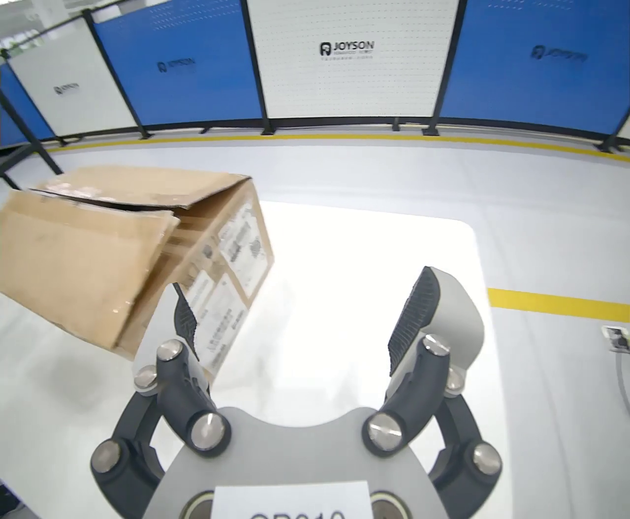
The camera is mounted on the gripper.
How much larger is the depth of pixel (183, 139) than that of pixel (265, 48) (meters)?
Just about 0.54m.
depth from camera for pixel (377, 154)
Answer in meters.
1.84m from the camera.
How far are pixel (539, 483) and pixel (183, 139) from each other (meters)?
Somewhere around 3.11m.
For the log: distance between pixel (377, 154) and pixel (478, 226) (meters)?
Looks like 0.94m.
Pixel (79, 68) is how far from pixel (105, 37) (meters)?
Estimated: 0.47m.
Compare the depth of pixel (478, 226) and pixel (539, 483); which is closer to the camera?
Going with pixel (539, 483).
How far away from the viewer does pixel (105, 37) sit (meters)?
1.78m, roughly.
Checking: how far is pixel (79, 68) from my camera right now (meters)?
About 1.97m from the camera.
